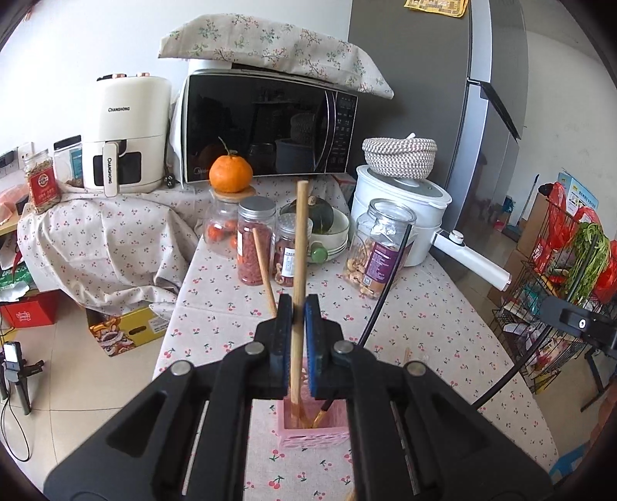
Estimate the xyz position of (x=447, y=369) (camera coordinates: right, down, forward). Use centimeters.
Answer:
(23.8, 20.3, 28.2)

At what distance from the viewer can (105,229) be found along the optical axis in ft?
1.314

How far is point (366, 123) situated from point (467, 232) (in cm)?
53.2

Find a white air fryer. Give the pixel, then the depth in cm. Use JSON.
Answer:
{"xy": [128, 131], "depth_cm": 38.1}

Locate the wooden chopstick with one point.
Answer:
[298, 270]

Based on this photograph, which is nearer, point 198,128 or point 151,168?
point 198,128

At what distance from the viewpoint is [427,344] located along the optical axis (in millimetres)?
329

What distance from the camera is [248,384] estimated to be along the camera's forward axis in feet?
0.211

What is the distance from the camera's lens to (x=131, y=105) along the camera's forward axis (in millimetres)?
354

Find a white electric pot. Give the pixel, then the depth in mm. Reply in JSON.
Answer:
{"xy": [429, 220], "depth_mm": 432}

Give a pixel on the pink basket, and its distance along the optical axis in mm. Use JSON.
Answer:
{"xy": [316, 432], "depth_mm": 136}

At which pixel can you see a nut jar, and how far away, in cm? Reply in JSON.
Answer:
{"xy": [380, 247], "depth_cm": 37.0}

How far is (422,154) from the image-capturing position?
41.5cm

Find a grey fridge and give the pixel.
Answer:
(497,116)

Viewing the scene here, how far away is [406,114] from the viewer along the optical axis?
0.618 metres

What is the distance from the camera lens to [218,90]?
15.59 inches

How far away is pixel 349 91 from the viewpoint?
1.804 ft

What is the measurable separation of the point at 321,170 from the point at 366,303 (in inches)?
15.27

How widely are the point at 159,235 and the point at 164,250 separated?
0.042 m

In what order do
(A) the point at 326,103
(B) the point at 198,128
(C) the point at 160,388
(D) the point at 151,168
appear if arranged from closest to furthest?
1. (C) the point at 160,388
2. (B) the point at 198,128
3. (D) the point at 151,168
4. (A) the point at 326,103

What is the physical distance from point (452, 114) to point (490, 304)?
0.929 metres

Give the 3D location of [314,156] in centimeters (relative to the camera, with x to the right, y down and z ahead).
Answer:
(4.3, -23.0, 60.6)

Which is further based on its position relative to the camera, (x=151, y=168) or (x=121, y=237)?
(x=151, y=168)
